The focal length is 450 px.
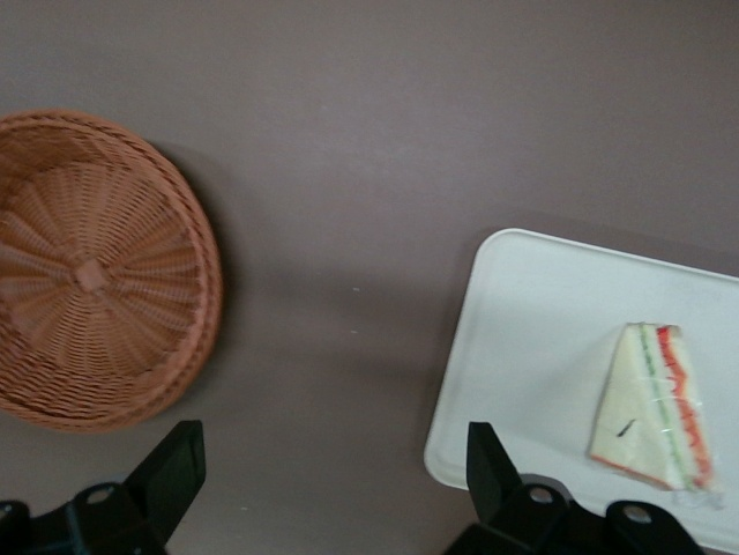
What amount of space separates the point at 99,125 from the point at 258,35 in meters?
0.159

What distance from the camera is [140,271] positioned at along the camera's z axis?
433 millimetres

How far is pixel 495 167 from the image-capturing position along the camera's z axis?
16.14 inches

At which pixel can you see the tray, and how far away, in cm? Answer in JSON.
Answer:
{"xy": [520, 347], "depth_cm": 43.5}

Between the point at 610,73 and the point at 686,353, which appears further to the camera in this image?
the point at 686,353

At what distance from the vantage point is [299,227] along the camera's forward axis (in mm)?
431

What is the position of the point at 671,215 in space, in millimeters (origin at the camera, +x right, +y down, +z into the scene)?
(273, -62, 406)

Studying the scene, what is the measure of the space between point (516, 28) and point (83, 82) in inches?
15.87

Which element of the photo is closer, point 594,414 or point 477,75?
point 477,75

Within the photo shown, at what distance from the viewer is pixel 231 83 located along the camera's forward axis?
41.4 centimetres

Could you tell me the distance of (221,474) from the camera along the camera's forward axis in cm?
48.1

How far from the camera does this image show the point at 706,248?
0.409m

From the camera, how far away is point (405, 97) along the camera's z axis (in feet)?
1.331

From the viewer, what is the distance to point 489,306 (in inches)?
16.93

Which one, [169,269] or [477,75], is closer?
[477,75]

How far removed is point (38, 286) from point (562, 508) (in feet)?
1.687

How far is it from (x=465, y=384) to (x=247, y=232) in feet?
0.856

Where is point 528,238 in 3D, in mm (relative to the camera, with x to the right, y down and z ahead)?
(145, -42, 417)
